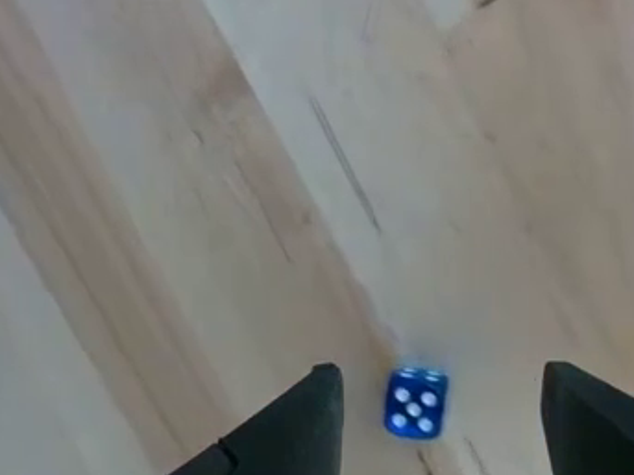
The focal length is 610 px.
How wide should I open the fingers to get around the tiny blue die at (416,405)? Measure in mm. Best guess: 14 millimetres.
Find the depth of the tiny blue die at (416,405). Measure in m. That's 0.136 metres.
